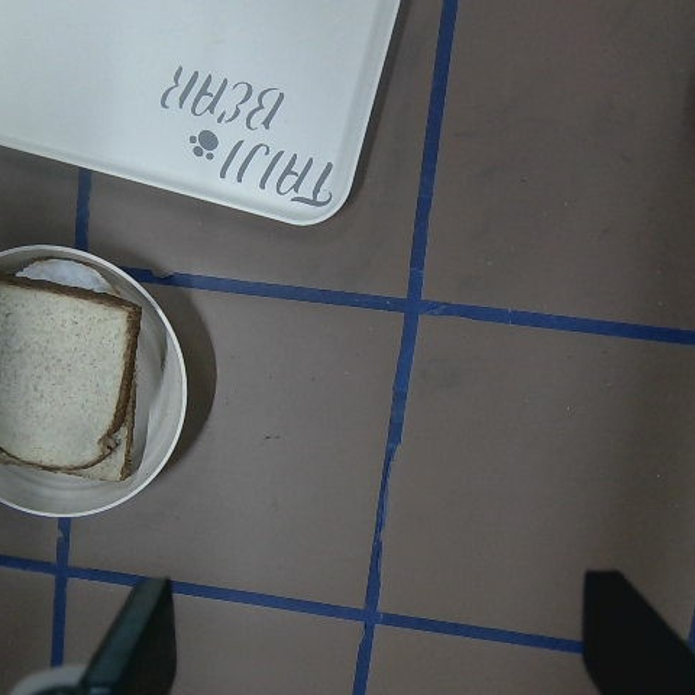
Give me the side offset to the bread seen at (58,343), measured from the fingertips. [centimetres] No need to be exact. Positive means right. -20
Is the plate seen at (34,491) positioned less than 80 centimetres from the arm's fingertips? Yes
If the end effector travels 60 centimetres straight along where it's pointed, does it stop short of the bread seen at (58,343)? No
Should the arm shift up or down, in the image from its camera, to be aimed at the bread seen at (58,343)? up
